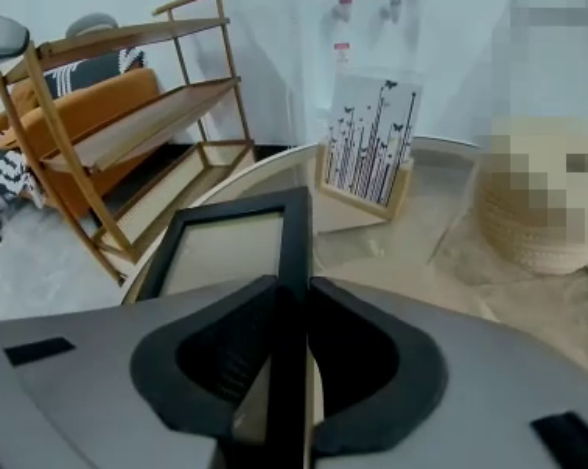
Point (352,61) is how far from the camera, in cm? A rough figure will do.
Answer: 41 cm.
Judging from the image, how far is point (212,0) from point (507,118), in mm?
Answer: 1298 mm.
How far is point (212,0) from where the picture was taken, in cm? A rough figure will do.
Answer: 59 cm.
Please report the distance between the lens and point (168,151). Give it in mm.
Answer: 1151 mm.
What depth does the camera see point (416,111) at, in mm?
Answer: 178 mm.
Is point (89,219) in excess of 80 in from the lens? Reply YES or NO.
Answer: NO.
